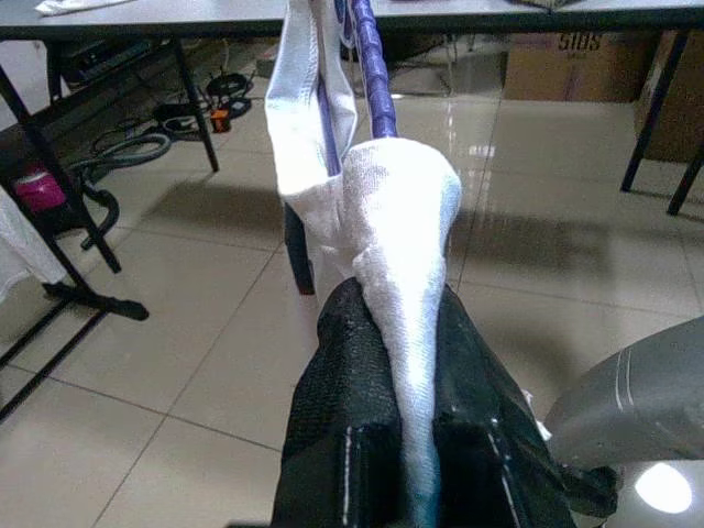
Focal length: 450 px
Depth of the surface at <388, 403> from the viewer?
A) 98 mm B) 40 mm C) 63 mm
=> C) 63 mm
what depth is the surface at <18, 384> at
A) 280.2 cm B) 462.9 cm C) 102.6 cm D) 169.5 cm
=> C) 102.6 cm
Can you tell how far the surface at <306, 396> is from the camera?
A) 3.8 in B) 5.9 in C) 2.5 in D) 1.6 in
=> C) 2.5 in
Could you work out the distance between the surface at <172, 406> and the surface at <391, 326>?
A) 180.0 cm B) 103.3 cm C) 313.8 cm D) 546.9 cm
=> B) 103.3 cm
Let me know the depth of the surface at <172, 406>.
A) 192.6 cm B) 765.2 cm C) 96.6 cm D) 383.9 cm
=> C) 96.6 cm
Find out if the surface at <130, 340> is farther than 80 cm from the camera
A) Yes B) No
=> A) Yes
